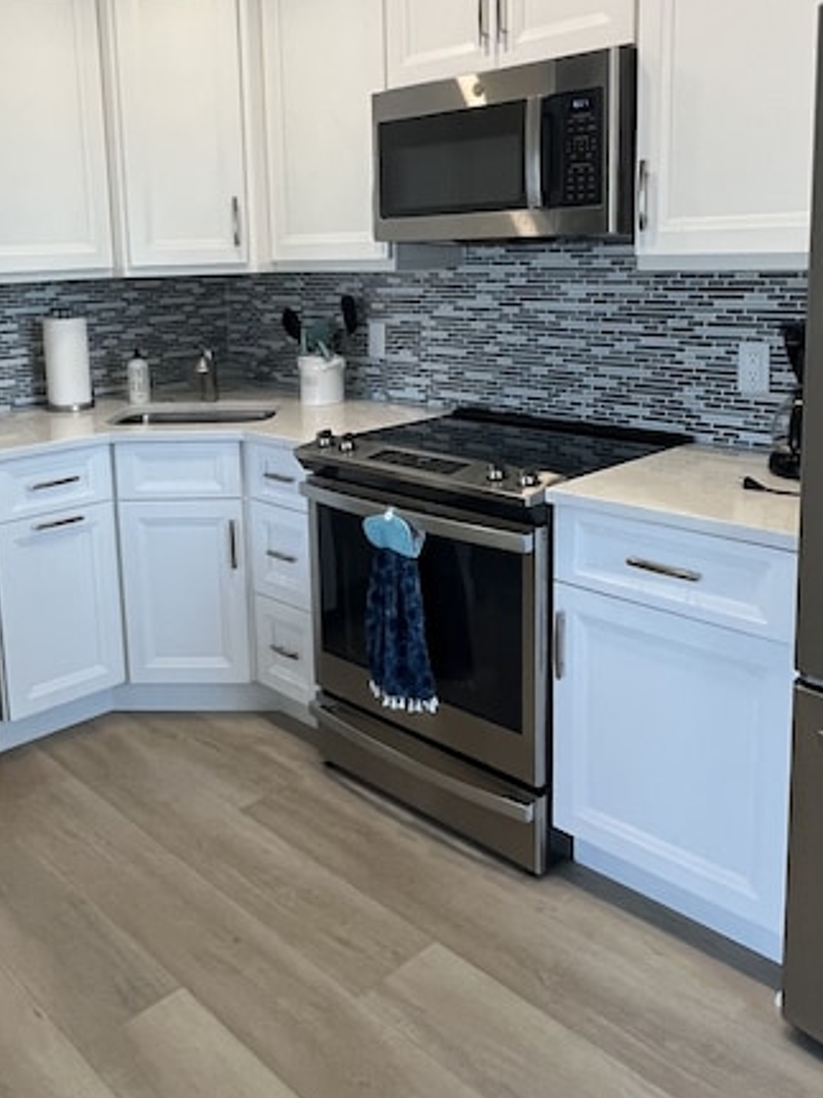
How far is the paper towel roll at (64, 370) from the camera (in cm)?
330.7
